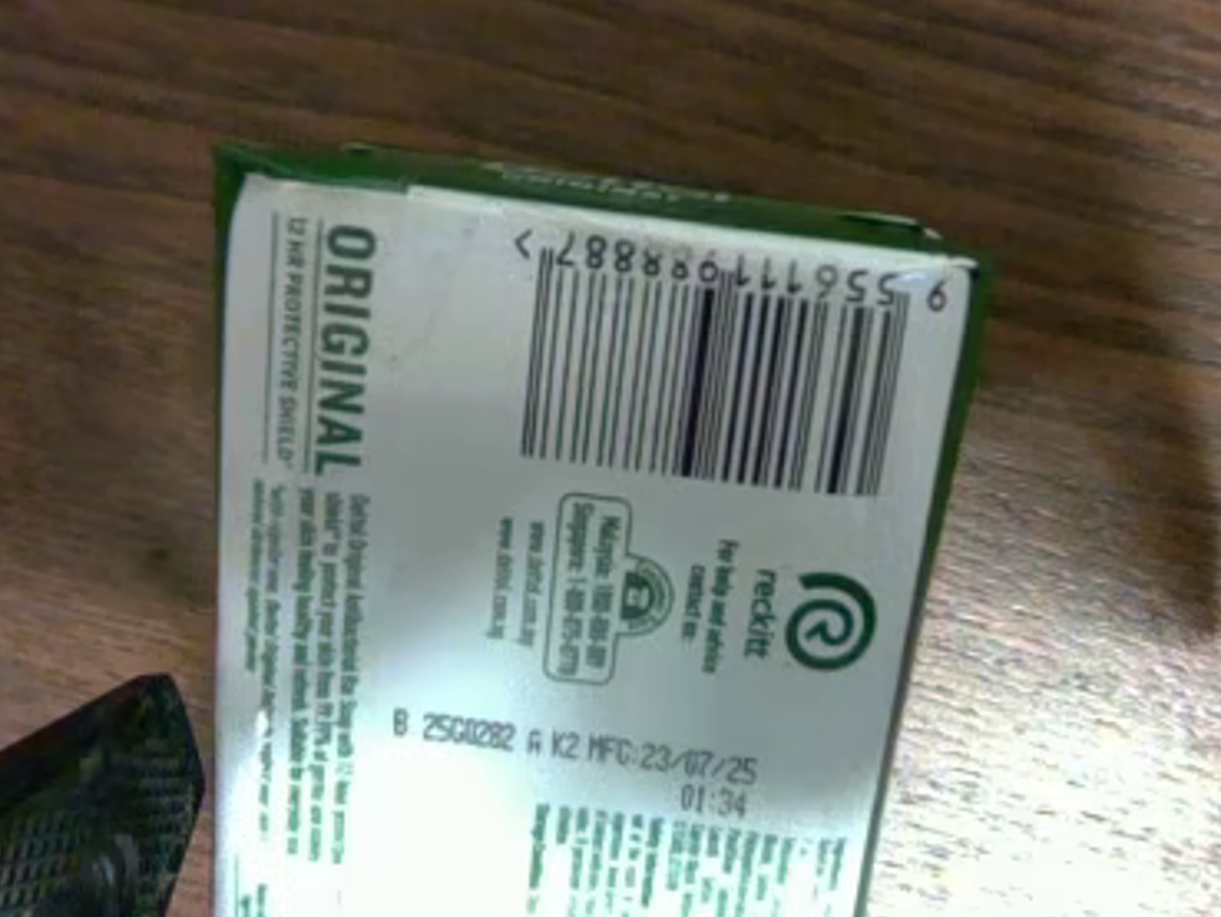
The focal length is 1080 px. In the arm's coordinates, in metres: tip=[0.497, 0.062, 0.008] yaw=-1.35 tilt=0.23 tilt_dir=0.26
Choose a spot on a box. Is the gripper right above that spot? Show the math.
Box: at (593, 385)
Where the gripper would land: (702, 738)
Error right in the image ≈ -0.008 m
Error up in the image ≈ 0.035 m
Image right, in the arm's axes = (cos(yaw), sin(yaw)) = (cos(-1.35), sin(-1.35)) = (0.219, -0.976)
Image up, in the arm's axes = (-sin(yaw), cos(yaw)) = (0.976, 0.219)
Move = error right × image right + error up × image up = -0.008 × (0.219, -0.976) + 0.035 × (0.976, 0.219) = (0.032, 0.015) m
New position = tip + move = (0.497, 0.062) + (0.032, 0.015) = (0.529, 0.077) m
Distance to move = √(0.032² + 0.015²) = 0.035 m
Lined up (within 0.02 m)? 0.035 ≥ 0.02, so no
